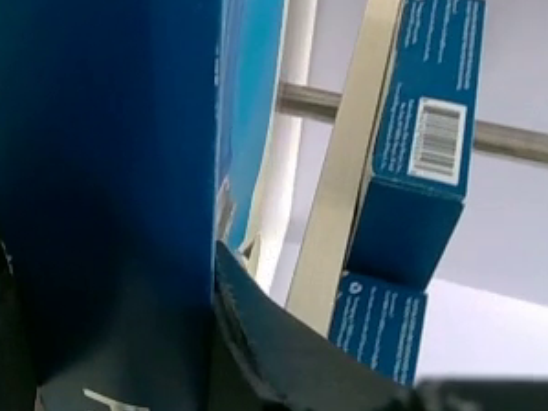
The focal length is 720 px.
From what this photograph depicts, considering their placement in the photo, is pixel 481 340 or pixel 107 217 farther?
pixel 481 340

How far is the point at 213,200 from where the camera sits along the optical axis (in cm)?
9.7

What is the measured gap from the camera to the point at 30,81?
84mm

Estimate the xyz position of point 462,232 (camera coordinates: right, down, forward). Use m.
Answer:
(0.216, 0.030, 0.895)

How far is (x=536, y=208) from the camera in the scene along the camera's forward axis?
0.82 metres

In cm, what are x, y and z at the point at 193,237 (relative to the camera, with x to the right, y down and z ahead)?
(-1.1, 0.4, 10.2)

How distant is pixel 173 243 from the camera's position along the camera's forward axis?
103mm

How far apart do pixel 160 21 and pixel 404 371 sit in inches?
8.88

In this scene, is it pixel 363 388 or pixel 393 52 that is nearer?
pixel 363 388

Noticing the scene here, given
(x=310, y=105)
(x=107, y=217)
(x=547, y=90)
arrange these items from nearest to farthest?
1. (x=107, y=217)
2. (x=310, y=105)
3. (x=547, y=90)

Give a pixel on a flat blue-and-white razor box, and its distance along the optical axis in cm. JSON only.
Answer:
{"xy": [88, 30], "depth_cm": 7.8}

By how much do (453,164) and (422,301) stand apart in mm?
59

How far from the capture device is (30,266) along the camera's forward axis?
0.11 meters

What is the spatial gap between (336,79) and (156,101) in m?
0.66

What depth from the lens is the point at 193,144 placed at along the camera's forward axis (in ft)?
0.29

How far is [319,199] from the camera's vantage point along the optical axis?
0.28 meters

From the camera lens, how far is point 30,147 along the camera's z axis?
0.09 metres

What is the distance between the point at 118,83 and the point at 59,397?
0.248ft
